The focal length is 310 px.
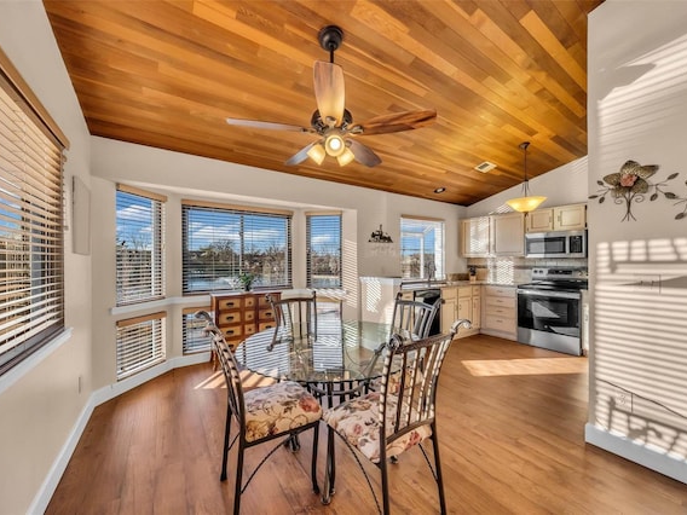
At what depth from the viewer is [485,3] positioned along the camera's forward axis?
6.70 ft

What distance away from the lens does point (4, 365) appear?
1.32 meters

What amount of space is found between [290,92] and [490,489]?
313 cm

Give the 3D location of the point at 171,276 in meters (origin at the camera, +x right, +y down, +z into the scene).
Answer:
(-2.13, 0.23, 3.75)

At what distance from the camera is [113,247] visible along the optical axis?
2954mm

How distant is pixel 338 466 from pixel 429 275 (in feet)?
13.3

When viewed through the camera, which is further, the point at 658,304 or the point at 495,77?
the point at 495,77

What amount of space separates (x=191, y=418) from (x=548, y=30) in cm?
416

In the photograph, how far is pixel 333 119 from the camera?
73.3 inches

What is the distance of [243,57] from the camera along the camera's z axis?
220 centimetres

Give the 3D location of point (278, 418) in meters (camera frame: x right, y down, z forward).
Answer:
(-0.36, 0.89, 1.70)

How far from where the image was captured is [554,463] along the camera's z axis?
209cm

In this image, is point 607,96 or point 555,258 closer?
point 607,96

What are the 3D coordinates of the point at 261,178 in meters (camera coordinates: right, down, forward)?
(-1.01, -0.98, 3.79)

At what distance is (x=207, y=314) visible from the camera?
166cm

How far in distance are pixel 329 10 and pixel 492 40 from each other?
1.26 meters

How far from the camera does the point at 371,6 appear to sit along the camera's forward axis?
1931 millimetres

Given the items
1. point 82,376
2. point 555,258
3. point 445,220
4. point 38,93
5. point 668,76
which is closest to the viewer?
point 38,93

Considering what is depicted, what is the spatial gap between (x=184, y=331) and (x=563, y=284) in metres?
5.40

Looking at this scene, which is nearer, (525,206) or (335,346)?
(335,346)

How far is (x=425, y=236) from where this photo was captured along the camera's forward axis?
576cm

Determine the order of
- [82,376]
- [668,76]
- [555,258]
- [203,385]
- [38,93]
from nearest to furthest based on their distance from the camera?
[38,93] < [668,76] < [82,376] < [203,385] < [555,258]

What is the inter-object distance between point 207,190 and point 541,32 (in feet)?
10.8
